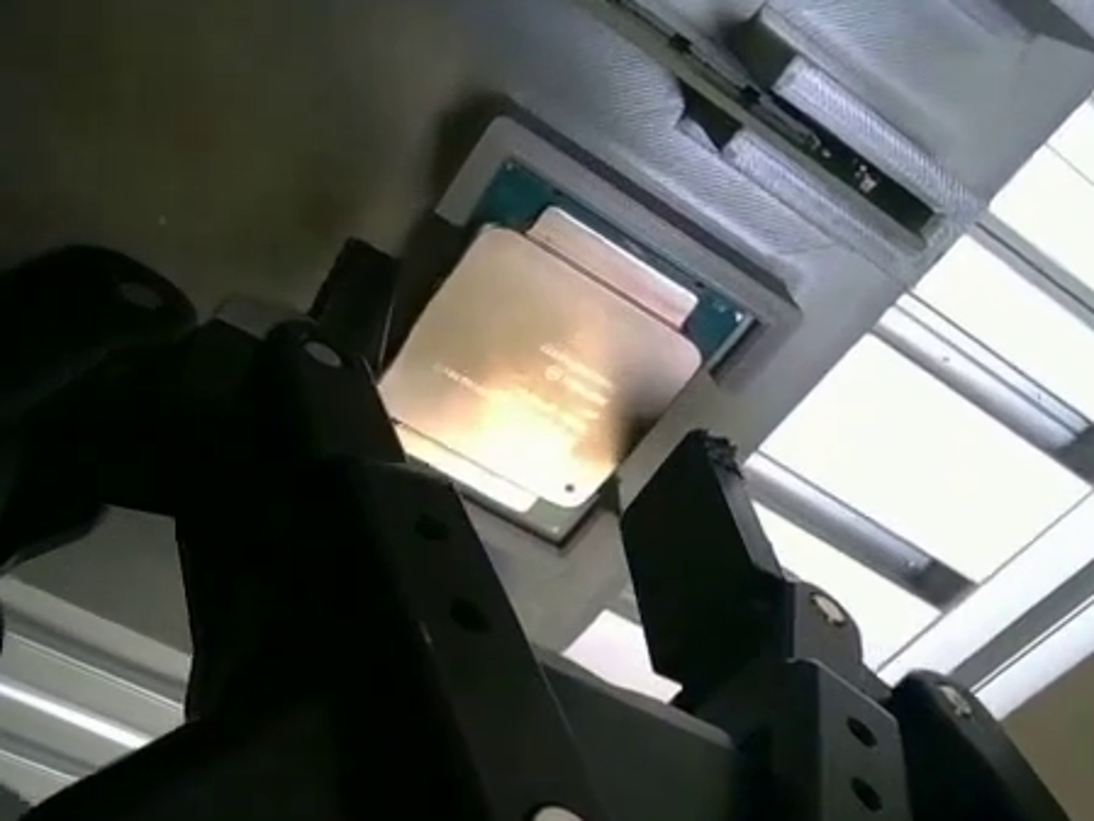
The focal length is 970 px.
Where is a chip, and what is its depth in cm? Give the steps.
Position in the image: (564, 339)
Opposite edges: (424, 310), (628, 449)
Apparent span = sqrt((628 - 424)^2 + (449 - 310)^2) = 247 px
Physical span ≈ 4.1 cm
Distance from the camera = focal length * physical span / apparent span = 970 * 4.1 / 247 = 16.1 cm
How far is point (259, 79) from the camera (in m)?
0.14
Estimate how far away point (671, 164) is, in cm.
14.9
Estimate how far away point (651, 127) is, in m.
0.15
